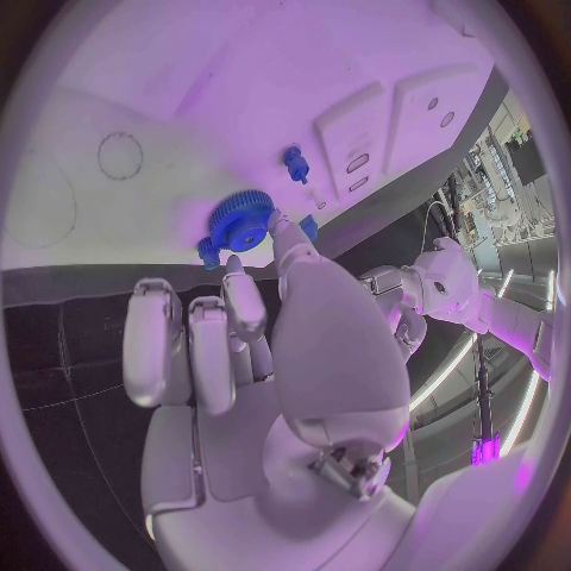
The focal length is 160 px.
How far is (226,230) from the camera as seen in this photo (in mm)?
123

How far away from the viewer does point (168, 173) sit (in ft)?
0.22

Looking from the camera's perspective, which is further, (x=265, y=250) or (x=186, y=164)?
(x=265, y=250)

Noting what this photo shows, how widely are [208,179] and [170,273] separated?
0.395ft

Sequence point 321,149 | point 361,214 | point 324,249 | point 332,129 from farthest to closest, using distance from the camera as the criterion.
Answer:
1. point 324,249
2. point 361,214
3. point 321,149
4. point 332,129

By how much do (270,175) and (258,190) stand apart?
15mm

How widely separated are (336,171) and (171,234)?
0.15 meters

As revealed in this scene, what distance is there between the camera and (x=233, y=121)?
6.3 cm

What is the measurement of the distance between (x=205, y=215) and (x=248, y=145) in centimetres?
5.8

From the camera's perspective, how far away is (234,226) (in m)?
0.12

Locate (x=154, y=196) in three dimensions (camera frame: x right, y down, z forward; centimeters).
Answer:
(-7.7, -4.3, 7.4)

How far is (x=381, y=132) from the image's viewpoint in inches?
3.79

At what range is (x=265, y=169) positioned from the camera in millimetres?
104

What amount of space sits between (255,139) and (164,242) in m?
0.10

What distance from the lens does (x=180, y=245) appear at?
0.425 feet

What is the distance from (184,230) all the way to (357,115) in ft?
0.48

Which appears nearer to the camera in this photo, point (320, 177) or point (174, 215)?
point (174, 215)

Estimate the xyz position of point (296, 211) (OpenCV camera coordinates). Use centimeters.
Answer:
(1.9, -6.8, 17.7)

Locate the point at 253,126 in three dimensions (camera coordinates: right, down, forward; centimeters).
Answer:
(-1.4, -7.0, 7.1)

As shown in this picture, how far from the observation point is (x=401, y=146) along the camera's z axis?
0.11m

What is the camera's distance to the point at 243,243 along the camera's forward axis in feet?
0.46

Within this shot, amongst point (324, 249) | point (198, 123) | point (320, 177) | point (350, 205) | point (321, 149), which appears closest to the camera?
point (198, 123)

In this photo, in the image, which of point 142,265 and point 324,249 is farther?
point 324,249
